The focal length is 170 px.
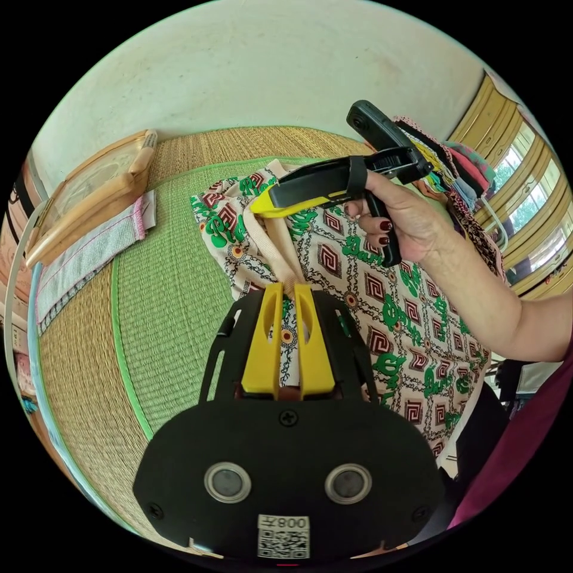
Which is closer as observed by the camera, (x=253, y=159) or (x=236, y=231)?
(x=236, y=231)

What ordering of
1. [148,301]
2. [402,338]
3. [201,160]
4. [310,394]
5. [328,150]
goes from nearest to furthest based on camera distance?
1. [310,394]
2. [148,301]
3. [402,338]
4. [201,160]
5. [328,150]

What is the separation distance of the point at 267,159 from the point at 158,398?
0.559 meters

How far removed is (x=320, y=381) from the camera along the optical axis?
0.065 m

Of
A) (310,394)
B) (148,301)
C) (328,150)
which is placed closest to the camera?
(310,394)

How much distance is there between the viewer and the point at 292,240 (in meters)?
0.279

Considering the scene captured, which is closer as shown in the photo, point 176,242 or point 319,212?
point 176,242

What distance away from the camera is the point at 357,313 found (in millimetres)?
252

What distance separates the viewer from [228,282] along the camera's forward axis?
0.780ft

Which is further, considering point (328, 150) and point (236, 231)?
point (328, 150)

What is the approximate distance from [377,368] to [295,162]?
533 mm

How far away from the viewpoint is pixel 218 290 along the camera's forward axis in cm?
23.0

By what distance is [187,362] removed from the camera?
0.183 m

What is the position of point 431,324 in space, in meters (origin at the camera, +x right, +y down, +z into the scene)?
(0.312, 0.069, 0.285)

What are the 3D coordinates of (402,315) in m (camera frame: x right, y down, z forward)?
(0.215, 0.043, 0.273)

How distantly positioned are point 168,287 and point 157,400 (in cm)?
16.3

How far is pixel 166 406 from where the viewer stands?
0.152 metres

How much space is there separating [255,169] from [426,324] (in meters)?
0.538

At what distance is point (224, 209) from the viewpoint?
256mm

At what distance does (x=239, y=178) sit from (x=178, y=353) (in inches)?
14.17

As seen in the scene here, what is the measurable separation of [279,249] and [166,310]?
0.635ft

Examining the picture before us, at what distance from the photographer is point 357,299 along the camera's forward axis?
0.860 feet

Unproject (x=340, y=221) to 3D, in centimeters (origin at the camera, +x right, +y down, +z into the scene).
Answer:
(10.7, -15.0, 32.3)
